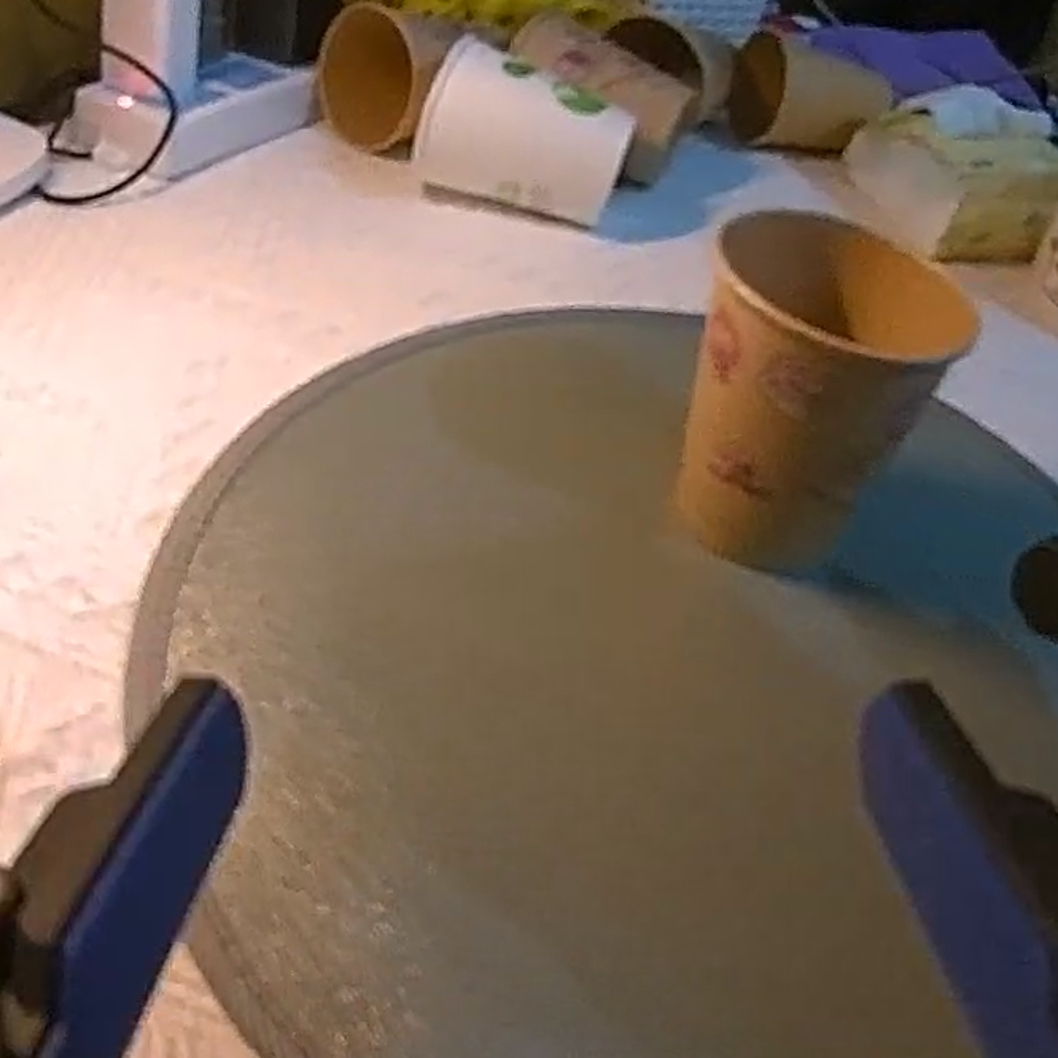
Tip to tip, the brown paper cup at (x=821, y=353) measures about 98 mm.
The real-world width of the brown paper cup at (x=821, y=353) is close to 58 mm.
